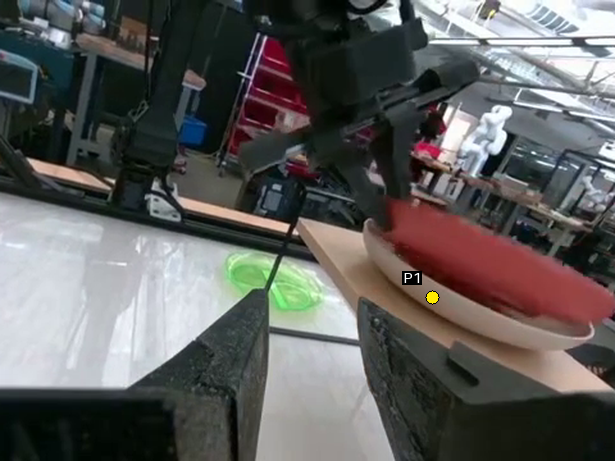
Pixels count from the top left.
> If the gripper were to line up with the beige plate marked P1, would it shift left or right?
right
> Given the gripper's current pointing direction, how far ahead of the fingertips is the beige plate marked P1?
roughly 15.6 cm
